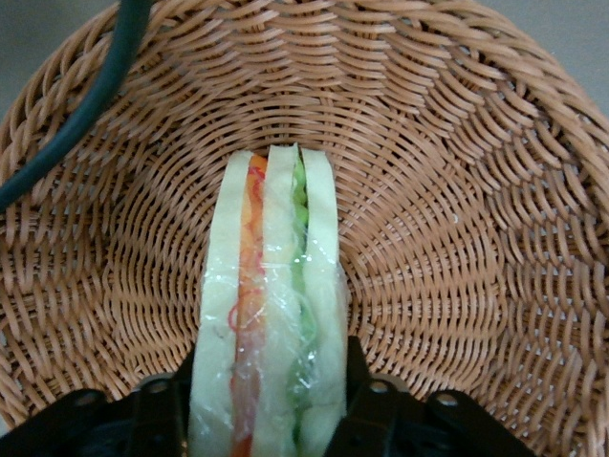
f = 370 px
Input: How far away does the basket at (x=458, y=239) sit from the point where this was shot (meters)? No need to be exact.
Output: Close to 0.18 meters.
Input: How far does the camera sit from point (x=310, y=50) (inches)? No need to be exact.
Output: Roughly 6 inches.
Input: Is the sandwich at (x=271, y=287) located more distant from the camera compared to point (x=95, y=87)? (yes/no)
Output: Yes
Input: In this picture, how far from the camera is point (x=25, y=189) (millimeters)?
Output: Approximately 144 millimeters.
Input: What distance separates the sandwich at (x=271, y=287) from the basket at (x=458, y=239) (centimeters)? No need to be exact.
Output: Just about 10 centimeters.
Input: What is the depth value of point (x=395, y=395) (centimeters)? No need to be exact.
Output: It's 11 centimeters away.
